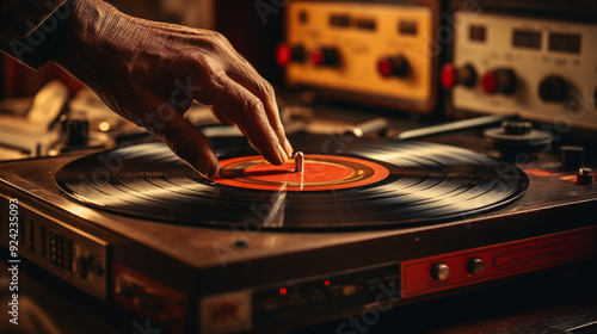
max dimension of the vinyl record - 274 mm
the orange record label len - 111 mm
